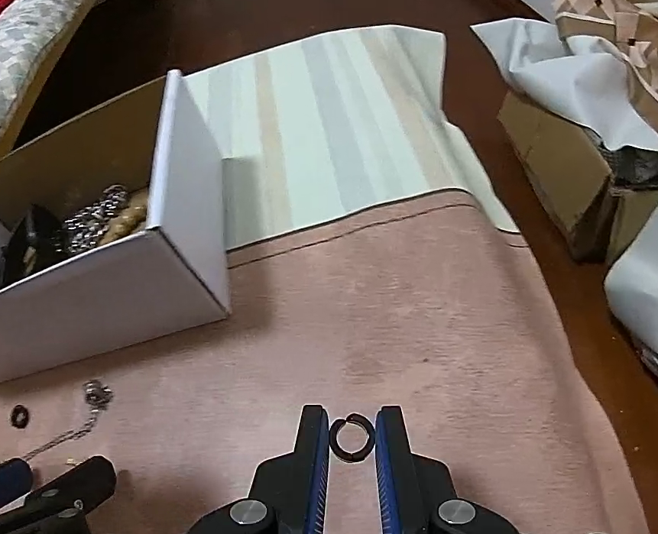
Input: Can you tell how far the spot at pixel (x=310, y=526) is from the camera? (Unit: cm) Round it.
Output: About 7 cm.
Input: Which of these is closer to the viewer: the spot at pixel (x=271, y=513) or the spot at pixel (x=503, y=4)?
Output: The spot at pixel (x=271, y=513).
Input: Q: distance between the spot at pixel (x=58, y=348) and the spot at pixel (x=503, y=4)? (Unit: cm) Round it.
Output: About 137 cm.
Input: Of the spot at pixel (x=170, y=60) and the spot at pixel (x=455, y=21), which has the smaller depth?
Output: The spot at pixel (x=455, y=21).
